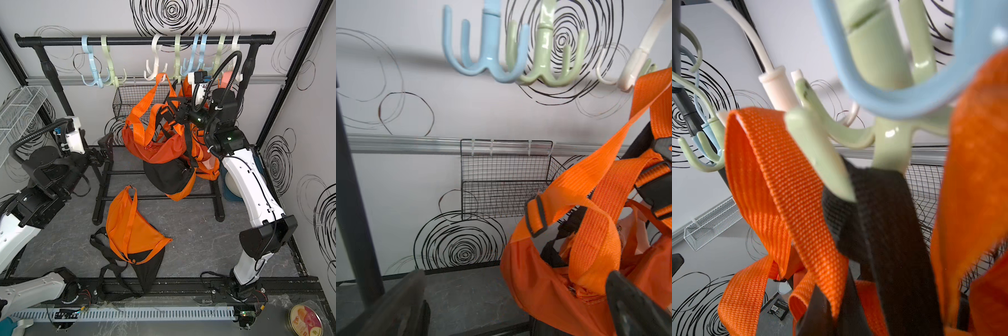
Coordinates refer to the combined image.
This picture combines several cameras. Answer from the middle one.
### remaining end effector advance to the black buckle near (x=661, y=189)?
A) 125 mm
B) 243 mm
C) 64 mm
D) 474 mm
A)

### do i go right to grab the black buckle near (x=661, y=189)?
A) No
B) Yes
B)

